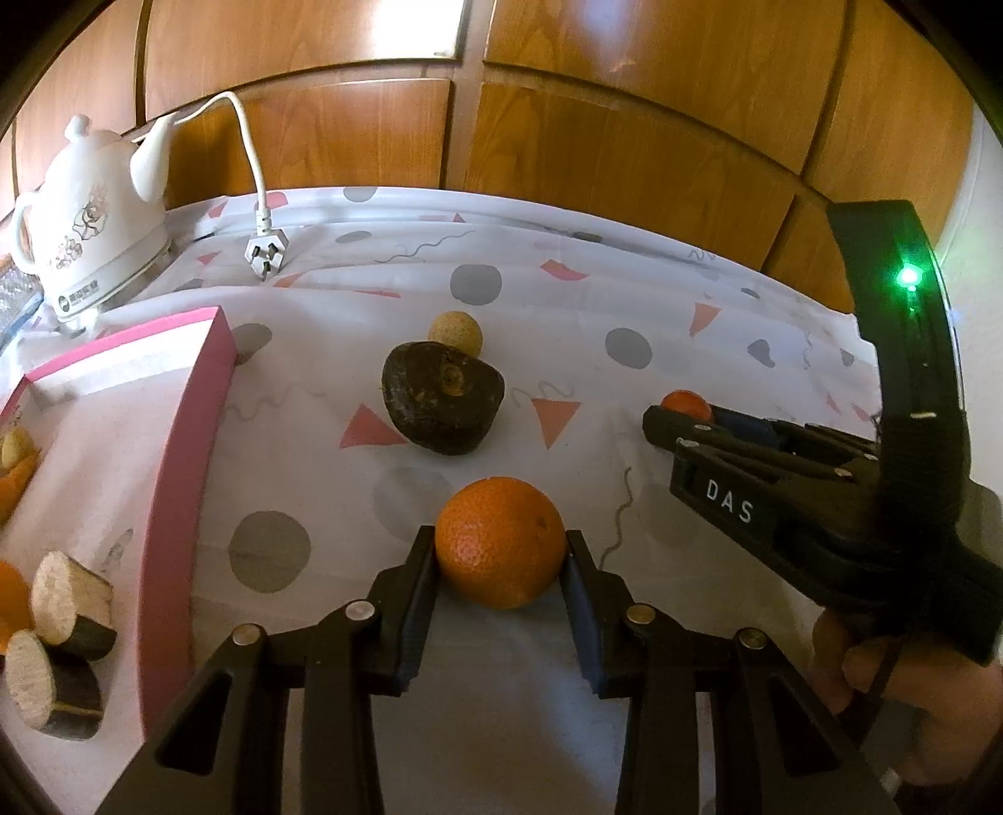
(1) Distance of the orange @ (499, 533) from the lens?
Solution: 9.7 cm
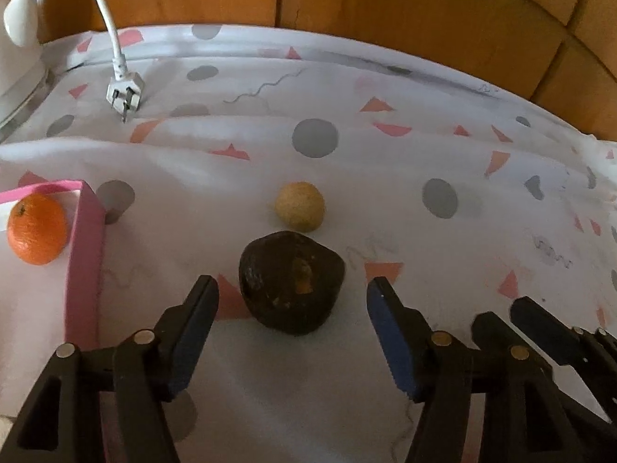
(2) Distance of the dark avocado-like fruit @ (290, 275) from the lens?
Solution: 11.8 cm
